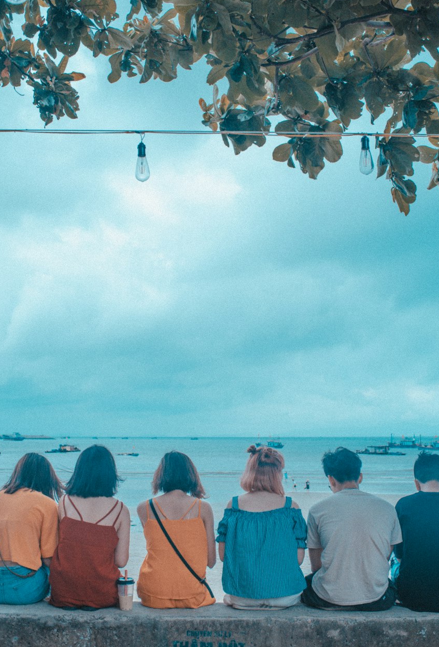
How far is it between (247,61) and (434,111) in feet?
3.42

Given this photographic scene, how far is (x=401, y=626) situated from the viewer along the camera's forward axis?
275cm

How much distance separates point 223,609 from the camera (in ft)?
9.58

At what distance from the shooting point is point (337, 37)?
2.07 meters

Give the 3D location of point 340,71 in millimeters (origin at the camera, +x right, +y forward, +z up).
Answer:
(545, 2607, 1133)

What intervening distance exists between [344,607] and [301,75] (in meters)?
2.53

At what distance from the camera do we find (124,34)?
8.02 ft

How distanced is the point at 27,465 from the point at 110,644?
0.96 m

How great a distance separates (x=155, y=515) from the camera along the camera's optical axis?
2.97 meters

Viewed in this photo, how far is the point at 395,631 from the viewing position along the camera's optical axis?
2.75 metres

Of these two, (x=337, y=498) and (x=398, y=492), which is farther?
(x=398, y=492)

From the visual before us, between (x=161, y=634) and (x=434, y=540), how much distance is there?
55.2 inches

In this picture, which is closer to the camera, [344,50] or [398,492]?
[344,50]

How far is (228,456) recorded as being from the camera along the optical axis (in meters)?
55.9

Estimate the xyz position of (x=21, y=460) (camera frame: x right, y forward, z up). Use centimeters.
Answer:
(-103, 308, -71)

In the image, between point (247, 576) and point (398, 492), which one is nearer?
point (247, 576)

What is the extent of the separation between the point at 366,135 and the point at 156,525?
217cm

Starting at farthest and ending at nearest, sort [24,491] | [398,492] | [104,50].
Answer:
[398,492], [24,491], [104,50]

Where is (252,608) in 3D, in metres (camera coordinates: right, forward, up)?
(0.16, 2.90, -1.40)

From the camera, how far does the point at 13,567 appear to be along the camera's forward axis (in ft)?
9.66

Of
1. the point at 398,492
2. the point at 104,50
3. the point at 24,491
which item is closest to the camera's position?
the point at 104,50

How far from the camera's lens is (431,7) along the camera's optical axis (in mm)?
2031

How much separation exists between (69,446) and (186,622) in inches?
2563
